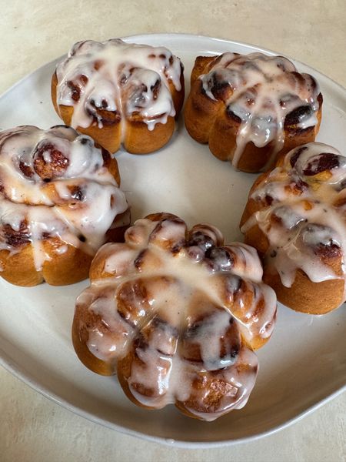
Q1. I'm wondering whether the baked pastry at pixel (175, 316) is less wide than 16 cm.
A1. yes

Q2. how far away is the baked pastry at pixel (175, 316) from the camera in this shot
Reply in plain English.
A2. 32.0 cm.

